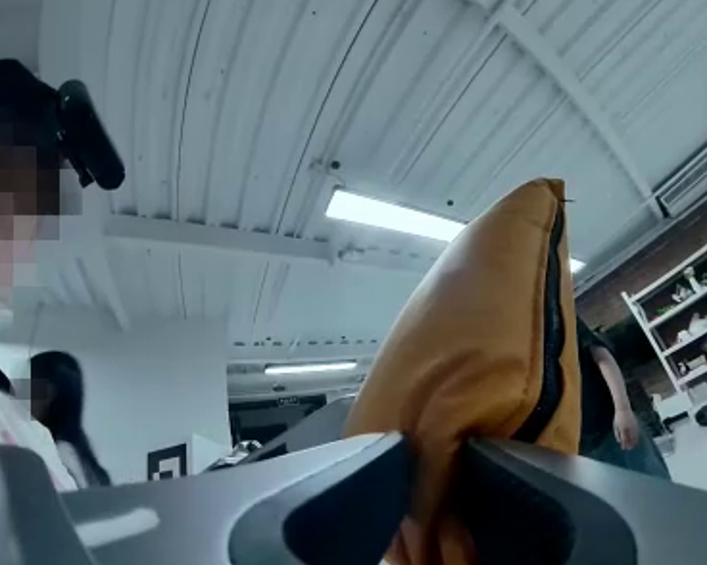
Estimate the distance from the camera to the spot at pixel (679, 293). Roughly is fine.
2.2 m
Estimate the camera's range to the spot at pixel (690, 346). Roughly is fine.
2.0 m
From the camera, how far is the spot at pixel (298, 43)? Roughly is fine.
1.3 m
